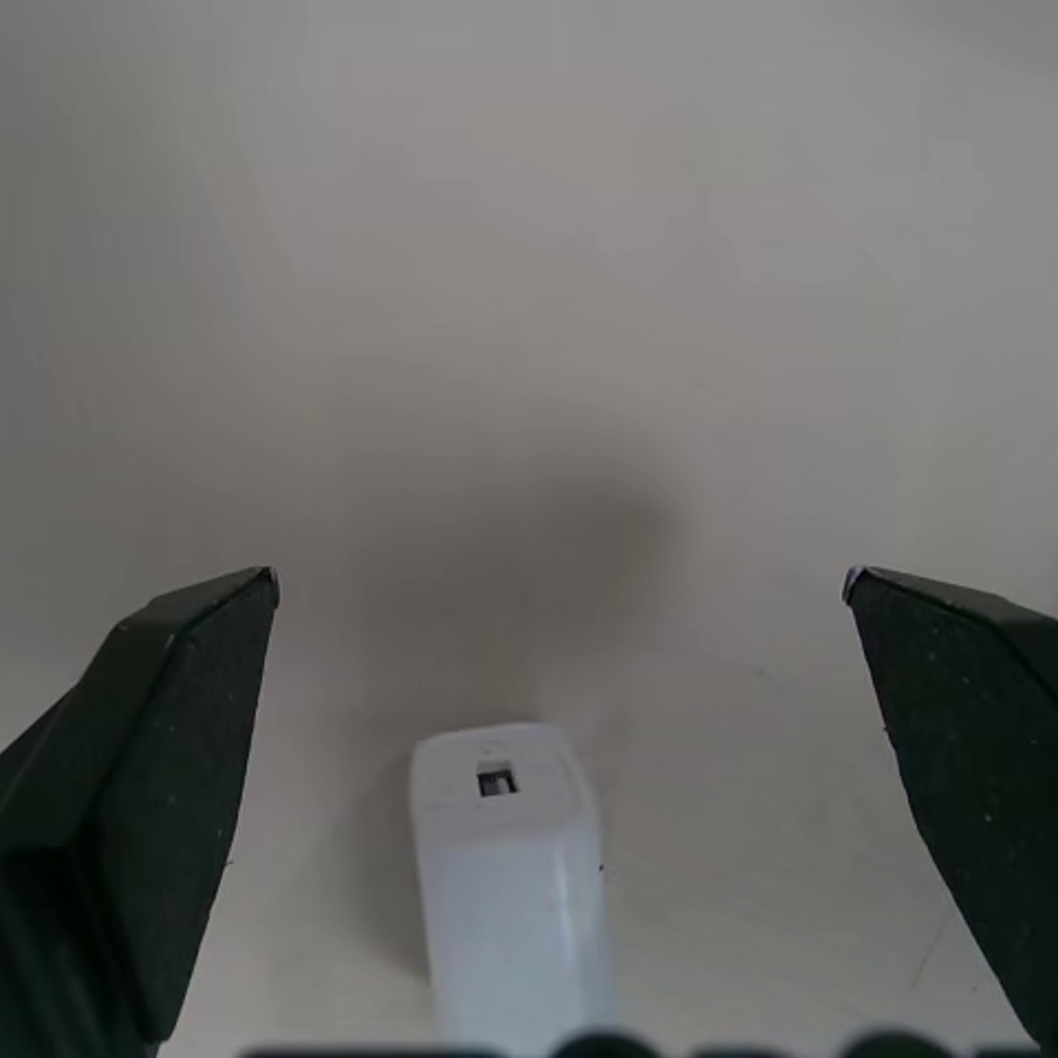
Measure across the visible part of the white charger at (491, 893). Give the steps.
True span ≈ 2.3 cm
Endpoints: (422, 901), (601, 882)
Span in pixels = sqrt((601 - 422)^2 + (901 - 882)^2) = 180 px
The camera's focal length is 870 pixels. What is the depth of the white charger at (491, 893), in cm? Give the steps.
Distance from the camera = focal length * true span / span in pixels = 870 * 2.3 / 180 = 11.1 cm
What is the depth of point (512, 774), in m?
0.12
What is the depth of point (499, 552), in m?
0.13
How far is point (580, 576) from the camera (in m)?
0.13
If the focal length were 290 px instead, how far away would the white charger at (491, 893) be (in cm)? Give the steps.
Distance from the camera = focal length * true span / span in pixels = 290 * 2.3 / 180 = 3.7 cm
